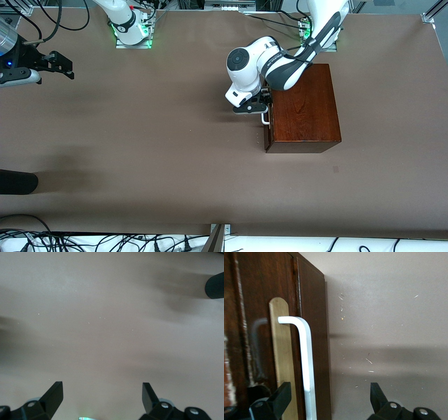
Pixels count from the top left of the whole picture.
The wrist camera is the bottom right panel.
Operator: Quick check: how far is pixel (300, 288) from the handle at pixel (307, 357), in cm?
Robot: Close to 9.6 cm.
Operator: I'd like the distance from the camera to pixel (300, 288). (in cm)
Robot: About 18.1 cm.
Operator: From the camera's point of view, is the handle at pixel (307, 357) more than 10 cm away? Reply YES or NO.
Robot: YES
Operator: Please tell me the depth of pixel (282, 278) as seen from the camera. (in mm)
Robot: 151 mm or so.
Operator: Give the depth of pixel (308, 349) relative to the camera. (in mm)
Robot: It's roughly 145 mm from the lens.
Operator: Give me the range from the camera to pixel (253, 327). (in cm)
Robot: Roughly 11.5 cm from the viewpoint.
